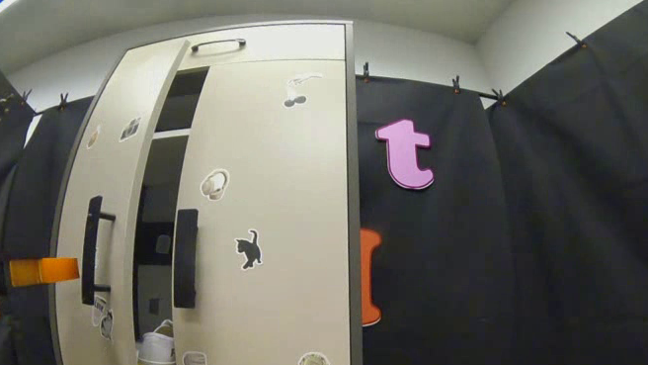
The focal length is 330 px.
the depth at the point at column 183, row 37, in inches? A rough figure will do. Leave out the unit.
25
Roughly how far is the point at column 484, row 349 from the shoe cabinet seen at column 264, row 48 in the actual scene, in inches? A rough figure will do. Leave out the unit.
44
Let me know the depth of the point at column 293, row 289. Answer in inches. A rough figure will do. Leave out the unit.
16
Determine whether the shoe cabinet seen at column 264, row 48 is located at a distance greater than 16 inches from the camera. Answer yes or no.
yes
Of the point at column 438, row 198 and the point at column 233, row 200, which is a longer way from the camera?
point at column 438, row 198
